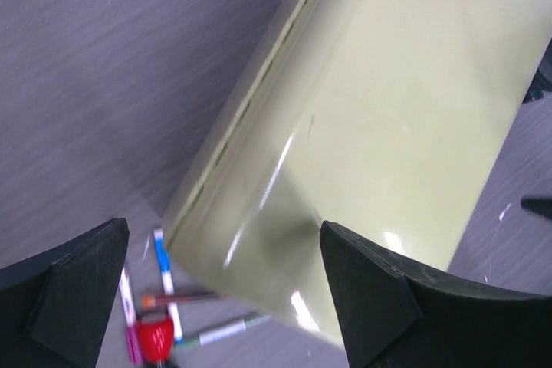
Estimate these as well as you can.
Q1. Report the depth value at the pink pen at <132, 339>. Tell me briefly.
A1. Roughly 31.7 cm.

Q2. How far left/right must the TCP travel to sit in line with the pink pen at <132, 339>? Tell me briefly.
A2. Around 8.9 cm left.

Q3. From the tips of the fingers, how far forward along the approach axis is the blue pen at <164, 271>? Tell me briefly.
A3. Around 6.3 cm forward.

Q4. Measure the sideways offset of the blue pen at <164, 271> from the jaws. Tell me briefly.
A4. Looks like 6.0 cm left.

